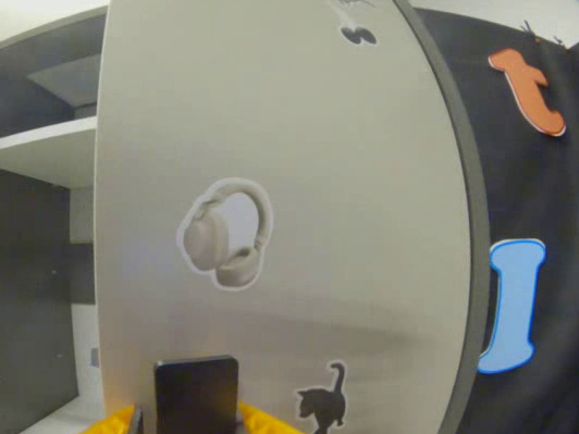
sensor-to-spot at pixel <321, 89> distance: 21.2 centimetres
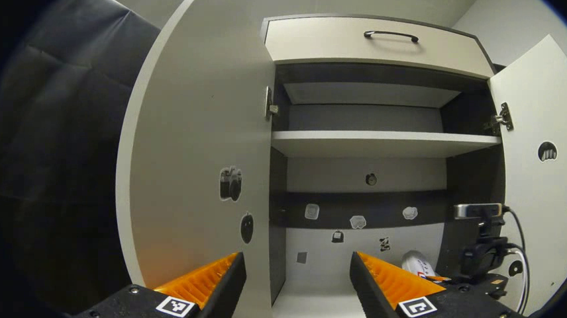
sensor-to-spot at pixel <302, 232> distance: 64.3 centimetres
